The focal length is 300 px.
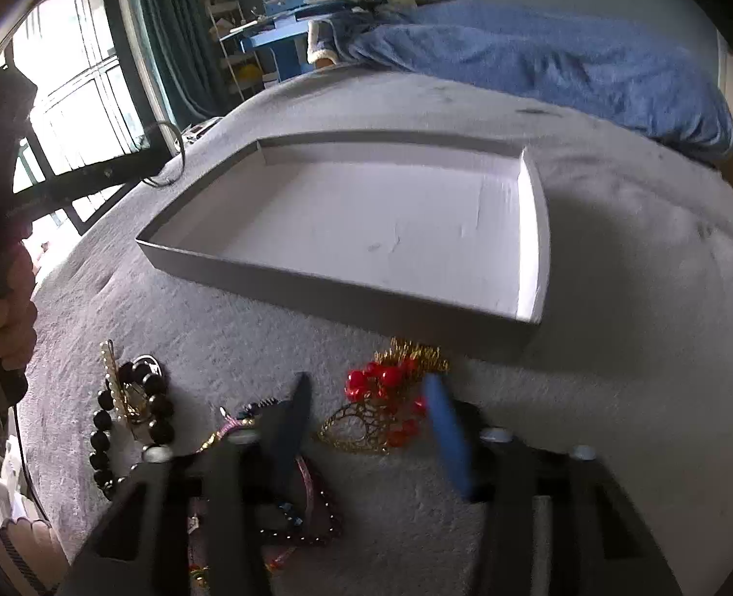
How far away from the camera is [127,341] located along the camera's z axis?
6.81 inches

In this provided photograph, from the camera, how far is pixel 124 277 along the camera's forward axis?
22.9cm

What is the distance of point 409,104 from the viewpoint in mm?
434

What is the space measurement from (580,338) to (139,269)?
360 millimetres

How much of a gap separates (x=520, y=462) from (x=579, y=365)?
0.307 ft

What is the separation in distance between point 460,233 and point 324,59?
0.974 m

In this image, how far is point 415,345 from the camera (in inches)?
5.69

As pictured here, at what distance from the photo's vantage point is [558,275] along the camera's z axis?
163 millimetres

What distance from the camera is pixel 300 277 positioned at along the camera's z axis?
5.36 inches

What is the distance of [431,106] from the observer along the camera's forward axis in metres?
0.422

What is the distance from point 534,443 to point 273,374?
5.14 inches

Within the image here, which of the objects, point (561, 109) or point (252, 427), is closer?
point (252, 427)

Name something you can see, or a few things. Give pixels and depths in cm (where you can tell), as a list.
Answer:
- pale pearl-studded clip (110, 377)
- grey bed cover (614, 280): 15.3 cm
- tray (323, 290): 13.7 cm

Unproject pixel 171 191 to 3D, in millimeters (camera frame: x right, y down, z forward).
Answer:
(-273, -152, 335)

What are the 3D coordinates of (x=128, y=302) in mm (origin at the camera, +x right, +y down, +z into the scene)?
(-210, 2, 203)

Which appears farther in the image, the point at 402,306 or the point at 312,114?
the point at 312,114

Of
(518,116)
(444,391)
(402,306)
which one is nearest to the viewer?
(444,391)

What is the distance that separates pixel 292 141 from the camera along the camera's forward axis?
288 mm
